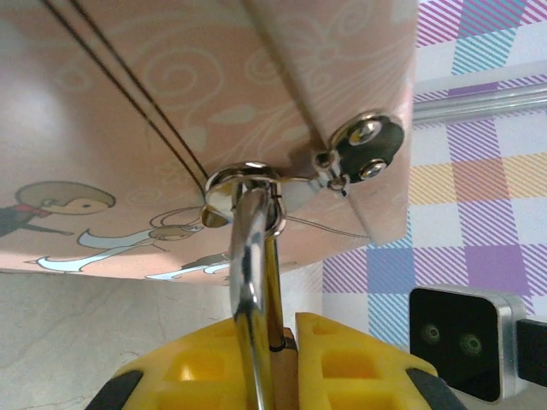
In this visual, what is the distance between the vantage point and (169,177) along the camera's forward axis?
64mm

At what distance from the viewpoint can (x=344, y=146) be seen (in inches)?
2.39

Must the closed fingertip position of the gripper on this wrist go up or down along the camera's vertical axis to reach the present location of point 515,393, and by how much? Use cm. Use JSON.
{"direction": "down", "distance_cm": 3.8}

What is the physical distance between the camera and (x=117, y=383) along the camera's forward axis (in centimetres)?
5.9

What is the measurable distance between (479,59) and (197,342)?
72.6 centimetres

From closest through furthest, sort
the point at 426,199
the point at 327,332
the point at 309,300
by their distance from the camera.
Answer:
1. the point at 327,332
2. the point at 309,300
3. the point at 426,199

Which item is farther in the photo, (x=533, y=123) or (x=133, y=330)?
(x=533, y=123)

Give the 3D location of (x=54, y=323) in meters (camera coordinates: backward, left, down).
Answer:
(-0.133, 0.086, 0.047)

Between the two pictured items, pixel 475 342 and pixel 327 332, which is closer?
pixel 327 332

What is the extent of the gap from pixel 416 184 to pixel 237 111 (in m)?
0.711

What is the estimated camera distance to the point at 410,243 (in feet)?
2.134

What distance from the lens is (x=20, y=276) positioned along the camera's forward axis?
4.81 inches

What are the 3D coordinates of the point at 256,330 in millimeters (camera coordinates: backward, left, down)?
(-55, 2, 20)

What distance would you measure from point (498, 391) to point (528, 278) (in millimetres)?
561

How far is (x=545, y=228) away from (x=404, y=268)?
24.7 centimetres

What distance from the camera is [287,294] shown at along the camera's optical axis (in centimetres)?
41.6

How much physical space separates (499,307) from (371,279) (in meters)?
0.538

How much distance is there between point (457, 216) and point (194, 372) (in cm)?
68.2

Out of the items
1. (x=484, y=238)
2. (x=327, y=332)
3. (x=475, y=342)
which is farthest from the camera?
(x=484, y=238)

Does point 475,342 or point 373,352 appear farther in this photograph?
point 475,342

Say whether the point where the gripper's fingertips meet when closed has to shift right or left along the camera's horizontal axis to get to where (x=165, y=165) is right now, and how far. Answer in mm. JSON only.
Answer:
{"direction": "left", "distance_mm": 19}

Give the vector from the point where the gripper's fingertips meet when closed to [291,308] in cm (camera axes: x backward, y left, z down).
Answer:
(-33.5, -2.8, 9.6)

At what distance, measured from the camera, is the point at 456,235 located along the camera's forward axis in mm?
628

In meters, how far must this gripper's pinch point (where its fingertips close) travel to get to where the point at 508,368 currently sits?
0.105

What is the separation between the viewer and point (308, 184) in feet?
0.236

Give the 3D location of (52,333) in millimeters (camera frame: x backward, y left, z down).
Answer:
(-132, 86, 51)

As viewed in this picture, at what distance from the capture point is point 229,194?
6.6 centimetres
